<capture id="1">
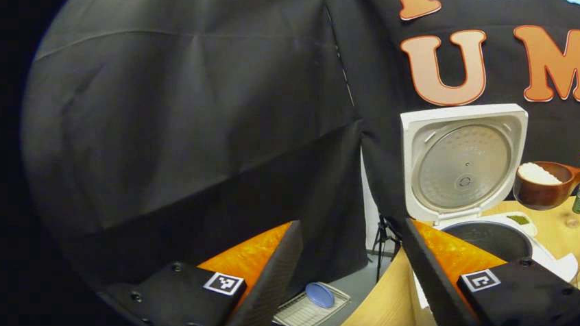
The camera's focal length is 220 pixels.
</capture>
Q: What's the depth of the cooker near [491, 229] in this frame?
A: 272 millimetres.
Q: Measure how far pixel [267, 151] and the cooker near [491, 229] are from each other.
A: 579 millimetres.
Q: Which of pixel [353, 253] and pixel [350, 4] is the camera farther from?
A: Pixel [353, 253].
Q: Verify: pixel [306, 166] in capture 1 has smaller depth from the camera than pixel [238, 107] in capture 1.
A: No.
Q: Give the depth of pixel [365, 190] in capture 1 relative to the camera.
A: 1112 millimetres.
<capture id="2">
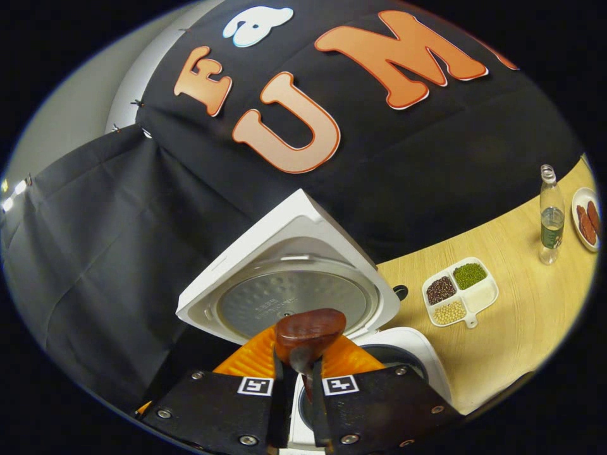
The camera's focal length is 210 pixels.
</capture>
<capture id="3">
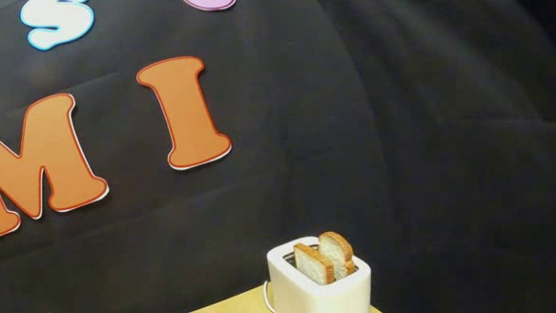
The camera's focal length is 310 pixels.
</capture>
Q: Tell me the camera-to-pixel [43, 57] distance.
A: 546 millimetres.
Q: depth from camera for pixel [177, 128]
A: 675 millimetres.
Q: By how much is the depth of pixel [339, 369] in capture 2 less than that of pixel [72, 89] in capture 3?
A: 503 millimetres.
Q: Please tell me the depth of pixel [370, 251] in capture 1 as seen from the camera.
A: 1302 millimetres.
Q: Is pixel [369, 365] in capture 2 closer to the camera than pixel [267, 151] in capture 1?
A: Yes.
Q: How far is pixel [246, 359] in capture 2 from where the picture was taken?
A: 81 millimetres.
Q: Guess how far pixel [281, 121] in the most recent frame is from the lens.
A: 801 millimetres.
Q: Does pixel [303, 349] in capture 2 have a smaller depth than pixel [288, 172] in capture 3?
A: Yes.
